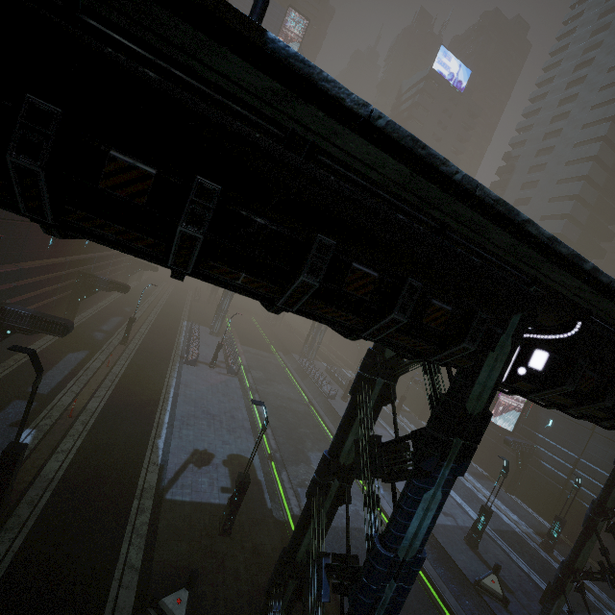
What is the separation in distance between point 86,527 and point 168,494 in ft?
10.2

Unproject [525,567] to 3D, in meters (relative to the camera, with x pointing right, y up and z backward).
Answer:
(12.80, -15.28, -18.08)

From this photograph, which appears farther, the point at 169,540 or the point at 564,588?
the point at 564,588

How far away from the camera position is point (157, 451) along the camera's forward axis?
608 inches

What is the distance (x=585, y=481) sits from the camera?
23625 mm

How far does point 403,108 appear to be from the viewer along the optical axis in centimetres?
7169

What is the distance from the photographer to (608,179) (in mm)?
46594

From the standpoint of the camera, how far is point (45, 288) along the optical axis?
64.1 ft

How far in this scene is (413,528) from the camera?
5.59 meters

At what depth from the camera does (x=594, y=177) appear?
149 feet

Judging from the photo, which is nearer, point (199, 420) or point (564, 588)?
point (564, 588)

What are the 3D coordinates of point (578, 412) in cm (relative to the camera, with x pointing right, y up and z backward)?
(624, -242, -707)

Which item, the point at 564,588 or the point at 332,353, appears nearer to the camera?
the point at 564,588

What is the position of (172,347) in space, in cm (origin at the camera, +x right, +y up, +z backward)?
(-1301, -384, -2964)

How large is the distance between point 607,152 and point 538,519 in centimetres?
5177

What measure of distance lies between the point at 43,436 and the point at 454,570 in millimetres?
20989

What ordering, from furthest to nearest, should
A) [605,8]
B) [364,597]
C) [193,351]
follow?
[605,8] > [193,351] > [364,597]

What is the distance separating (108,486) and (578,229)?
62.8 meters

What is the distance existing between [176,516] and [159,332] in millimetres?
22903

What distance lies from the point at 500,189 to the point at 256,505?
2637 inches

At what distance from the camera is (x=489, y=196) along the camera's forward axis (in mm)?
2965

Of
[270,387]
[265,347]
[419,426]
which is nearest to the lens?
[270,387]

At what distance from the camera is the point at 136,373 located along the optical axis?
2216 centimetres
